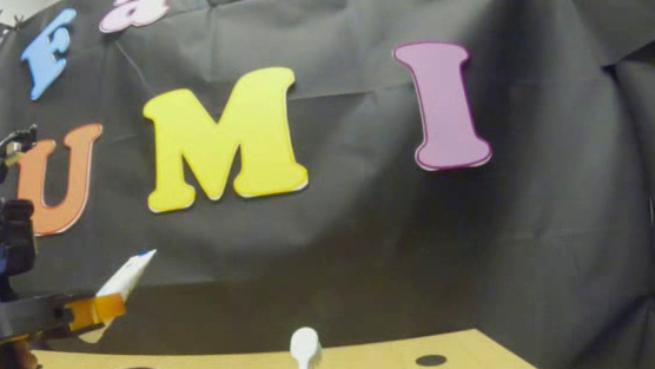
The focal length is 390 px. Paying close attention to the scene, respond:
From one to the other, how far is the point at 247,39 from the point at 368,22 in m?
0.279

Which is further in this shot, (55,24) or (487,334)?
(55,24)

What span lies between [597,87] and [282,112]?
0.717 m

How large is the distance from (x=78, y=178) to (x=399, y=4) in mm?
912

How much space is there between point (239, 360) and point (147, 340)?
23.0cm

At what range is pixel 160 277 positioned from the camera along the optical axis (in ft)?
2.353

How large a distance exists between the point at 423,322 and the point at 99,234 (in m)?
0.754

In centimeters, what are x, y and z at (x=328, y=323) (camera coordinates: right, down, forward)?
(0.3, 30.7, 69.1)

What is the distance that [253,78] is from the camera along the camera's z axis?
79.4 cm

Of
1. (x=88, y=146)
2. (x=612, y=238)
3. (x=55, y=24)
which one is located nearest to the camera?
(x=612, y=238)

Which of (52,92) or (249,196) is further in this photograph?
(52,92)

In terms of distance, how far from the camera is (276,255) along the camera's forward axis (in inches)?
27.88

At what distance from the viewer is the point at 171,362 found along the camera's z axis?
642mm

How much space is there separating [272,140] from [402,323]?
1.600 ft

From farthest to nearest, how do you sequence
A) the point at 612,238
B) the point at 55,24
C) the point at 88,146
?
the point at 55,24
the point at 88,146
the point at 612,238

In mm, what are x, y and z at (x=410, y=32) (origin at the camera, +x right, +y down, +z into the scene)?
(184, -394, 768)

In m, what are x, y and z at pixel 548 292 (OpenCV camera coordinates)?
(0.445, 0.219, 0.627)

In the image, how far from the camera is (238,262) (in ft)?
2.340

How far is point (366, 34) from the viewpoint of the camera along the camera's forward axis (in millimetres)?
785

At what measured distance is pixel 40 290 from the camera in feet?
2.432

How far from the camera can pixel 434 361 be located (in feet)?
1.797

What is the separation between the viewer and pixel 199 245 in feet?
2.380
